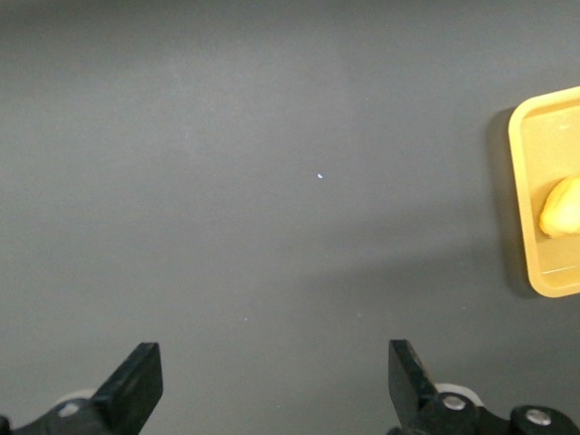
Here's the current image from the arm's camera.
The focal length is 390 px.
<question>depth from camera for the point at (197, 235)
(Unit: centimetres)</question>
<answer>53.3 cm</answer>
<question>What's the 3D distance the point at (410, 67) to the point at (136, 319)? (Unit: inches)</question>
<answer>19.9 in</answer>
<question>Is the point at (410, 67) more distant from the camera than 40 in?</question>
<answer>nope</answer>
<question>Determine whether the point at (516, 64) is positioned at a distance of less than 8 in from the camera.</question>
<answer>nope</answer>
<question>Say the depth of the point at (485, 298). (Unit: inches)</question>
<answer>21.1 in</answer>
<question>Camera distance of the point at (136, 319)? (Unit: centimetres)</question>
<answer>55.7 cm</answer>
